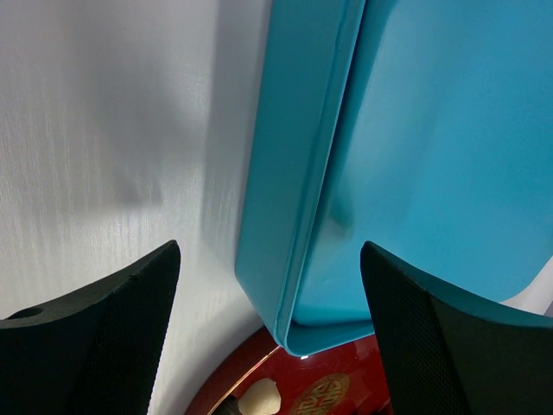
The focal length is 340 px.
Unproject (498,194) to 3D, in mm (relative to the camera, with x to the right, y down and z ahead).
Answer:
(118, -8, 180)

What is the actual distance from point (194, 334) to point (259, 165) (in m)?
0.122

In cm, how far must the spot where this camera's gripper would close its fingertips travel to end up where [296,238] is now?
1.5

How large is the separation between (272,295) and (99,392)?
92mm

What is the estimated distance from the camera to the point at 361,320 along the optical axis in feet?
0.637

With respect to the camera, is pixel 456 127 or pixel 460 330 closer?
pixel 460 330

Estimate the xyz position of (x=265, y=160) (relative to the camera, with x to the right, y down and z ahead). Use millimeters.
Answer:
(-6, -23, 162)

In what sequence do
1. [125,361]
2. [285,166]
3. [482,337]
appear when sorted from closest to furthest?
[482,337] < [125,361] < [285,166]

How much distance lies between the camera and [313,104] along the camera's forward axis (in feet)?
0.409

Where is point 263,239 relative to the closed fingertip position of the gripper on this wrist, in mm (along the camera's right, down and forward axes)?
(-3, -4, 18)

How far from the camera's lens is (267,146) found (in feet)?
0.522

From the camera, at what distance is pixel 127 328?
96 mm

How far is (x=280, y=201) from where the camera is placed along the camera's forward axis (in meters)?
0.150

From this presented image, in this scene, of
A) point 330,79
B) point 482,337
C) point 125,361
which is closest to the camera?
point 482,337

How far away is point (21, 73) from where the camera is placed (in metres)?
0.121

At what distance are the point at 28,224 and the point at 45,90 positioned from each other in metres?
0.058

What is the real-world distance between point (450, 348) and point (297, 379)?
24.7 cm

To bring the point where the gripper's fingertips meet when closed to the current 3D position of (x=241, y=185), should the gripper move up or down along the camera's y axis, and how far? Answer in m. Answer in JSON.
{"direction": "up", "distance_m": 0.031}

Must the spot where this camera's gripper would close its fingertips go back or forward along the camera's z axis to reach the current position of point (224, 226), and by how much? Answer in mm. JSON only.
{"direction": "forward", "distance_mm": 43}

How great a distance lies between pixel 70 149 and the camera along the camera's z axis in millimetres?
139

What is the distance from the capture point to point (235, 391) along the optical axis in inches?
10.14

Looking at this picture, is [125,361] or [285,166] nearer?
[125,361]

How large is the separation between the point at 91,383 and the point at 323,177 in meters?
0.098

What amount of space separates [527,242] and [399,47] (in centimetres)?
17.4

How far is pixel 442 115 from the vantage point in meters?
0.138

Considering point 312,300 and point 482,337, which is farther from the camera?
point 312,300

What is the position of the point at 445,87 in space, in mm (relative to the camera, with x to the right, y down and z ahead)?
(66, -48, 132)
